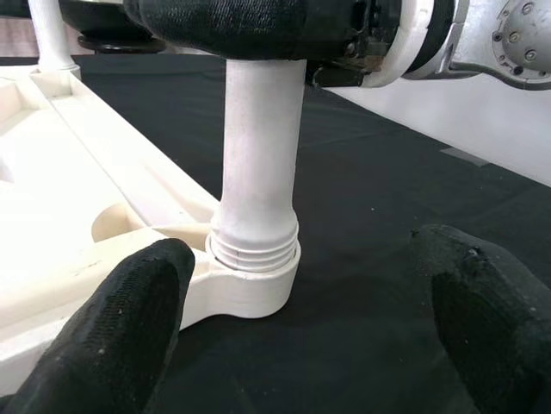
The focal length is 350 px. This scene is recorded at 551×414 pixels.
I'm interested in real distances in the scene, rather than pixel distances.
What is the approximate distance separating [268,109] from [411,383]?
15.9 cm

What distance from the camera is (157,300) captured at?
7.5 cm

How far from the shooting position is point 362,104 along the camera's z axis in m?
0.647

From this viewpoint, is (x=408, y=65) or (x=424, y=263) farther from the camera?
(x=408, y=65)

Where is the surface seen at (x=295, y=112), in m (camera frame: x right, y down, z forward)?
(0.008, -0.044, 0.163)

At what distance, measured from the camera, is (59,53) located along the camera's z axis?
0.466m

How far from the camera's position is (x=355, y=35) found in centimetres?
13.0

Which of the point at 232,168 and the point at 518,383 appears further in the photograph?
the point at 232,168

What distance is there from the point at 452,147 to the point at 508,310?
0.514m

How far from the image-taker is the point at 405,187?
0.386 meters

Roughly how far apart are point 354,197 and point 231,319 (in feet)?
0.632

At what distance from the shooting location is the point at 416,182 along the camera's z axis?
15.74 inches

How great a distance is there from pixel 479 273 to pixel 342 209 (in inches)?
10.22

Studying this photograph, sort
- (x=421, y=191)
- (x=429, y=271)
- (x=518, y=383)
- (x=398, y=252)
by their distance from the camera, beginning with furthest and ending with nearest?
1. (x=421, y=191)
2. (x=398, y=252)
3. (x=429, y=271)
4. (x=518, y=383)

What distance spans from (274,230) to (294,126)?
0.184 ft

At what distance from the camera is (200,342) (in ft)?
0.640

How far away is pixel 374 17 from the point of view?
0.437 ft

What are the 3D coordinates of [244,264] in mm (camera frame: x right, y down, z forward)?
(-18, 31, 192)

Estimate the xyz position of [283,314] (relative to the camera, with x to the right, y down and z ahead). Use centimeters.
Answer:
(0.4, 6.6, 21.7)

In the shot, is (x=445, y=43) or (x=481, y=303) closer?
(x=481, y=303)

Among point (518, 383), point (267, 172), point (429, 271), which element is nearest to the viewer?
point (518, 383)

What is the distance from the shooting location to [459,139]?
520 millimetres
